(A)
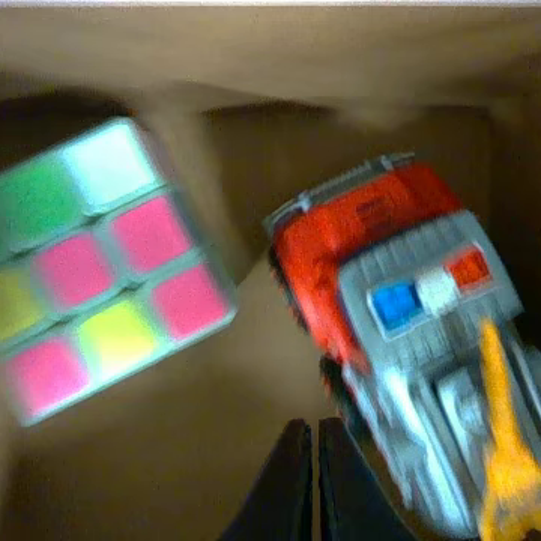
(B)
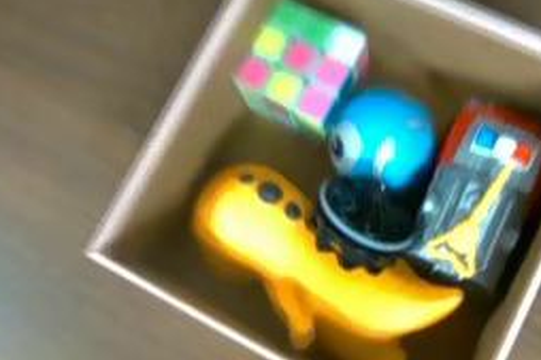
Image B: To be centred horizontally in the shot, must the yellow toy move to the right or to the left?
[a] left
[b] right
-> a
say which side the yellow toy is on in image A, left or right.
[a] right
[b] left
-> a
